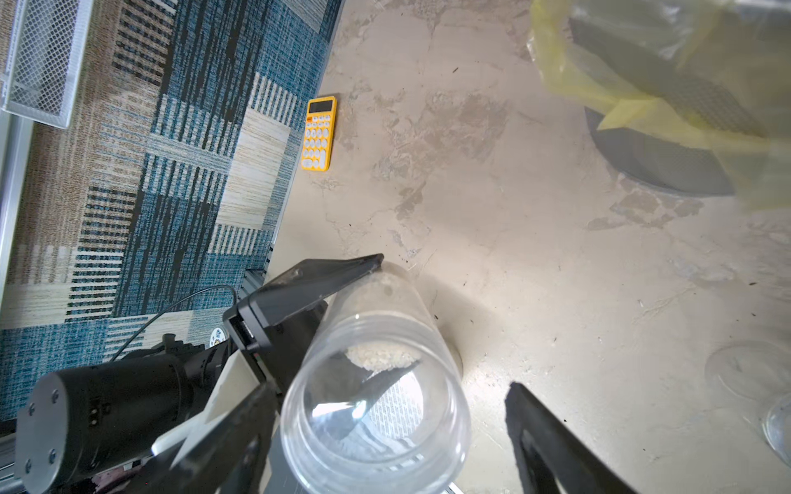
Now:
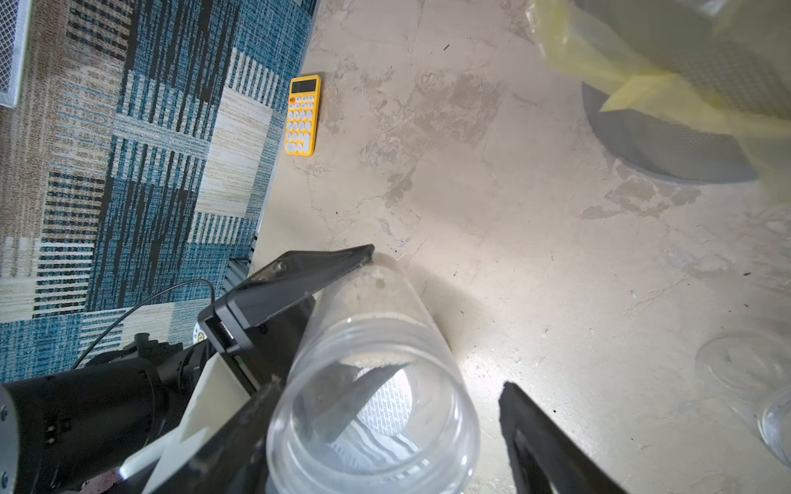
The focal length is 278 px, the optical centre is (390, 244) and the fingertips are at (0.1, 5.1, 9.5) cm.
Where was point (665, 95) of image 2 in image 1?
[653, 116]
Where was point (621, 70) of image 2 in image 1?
[612, 94]
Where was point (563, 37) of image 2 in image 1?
[559, 66]
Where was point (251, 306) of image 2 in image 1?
[270, 307]
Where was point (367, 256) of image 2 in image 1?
[377, 264]
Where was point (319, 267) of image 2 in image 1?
[332, 273]
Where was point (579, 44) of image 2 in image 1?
[574, 72]
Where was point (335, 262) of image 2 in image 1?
[347, 268]
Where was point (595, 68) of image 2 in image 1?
[589, 93]
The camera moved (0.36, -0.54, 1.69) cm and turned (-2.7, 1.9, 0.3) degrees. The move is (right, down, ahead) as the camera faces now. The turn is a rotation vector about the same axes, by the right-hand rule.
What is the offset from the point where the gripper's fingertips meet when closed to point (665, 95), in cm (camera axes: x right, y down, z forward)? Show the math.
In image 1: (653, 116)
Lens distortion: small
With the camera's turn undone = (653, 116) rotated by (2.7, -1.9, -0.3) degrees = (641, 103)
Parallax in x = 641 − 665 = -24 px
Pixels from centre = 641 − 390 = 251 px
Depth = (focal length × move right − pixels from centre × move ahead) ÷ parallax = (278 × 0.36 − 251 × 1.69) ÷ (-24) = (100.08 − 424.19) ÷ (-24) = -324.11 ÷ (-24) = 13.5 cm
Right of the camera ≈ 13.4 cm
Down from the camera ≈ -6.8 cm
Offset = (right, down, depth) − fingertips = (13.4, -6.8, 13.5) − (0.1, 5.1, 9.5) = (13.3, -11.9, 4.0) cm
If I closed now, would that point be between the fingertips? no
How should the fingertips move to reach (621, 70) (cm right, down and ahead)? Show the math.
In image 1: (612, 94)
Lens distortion: small
With the camera's turn undone = (612, 94) rotated by (2.7, -1.9, -0.3) degrees = (602, 80)
Parallax in x = 602 − 621 = -19 px
Pixels from centre = 602 − 390 = 212 px
Depth = (focal length × move right − pixels from centre × move ahead) ÷ parallax = (278 × 0.36 − 212 × 1.69) ÷ (-19) = (100.08 − 358.28) ÷ (-19) = -258.2 ÷ (-19) = 13.6 cm
Right of the camera ≈ 11.3 cm
Down from the camera ≈ -8.0 cm
Offset = (right, down, depth) − fingertips = (11.3, -8.0, 13.6) − (0.1, 5.1, 9.5) = (11.2, -13.1, 4.1) cm
If I closed now, would that point be between the fingertips? no
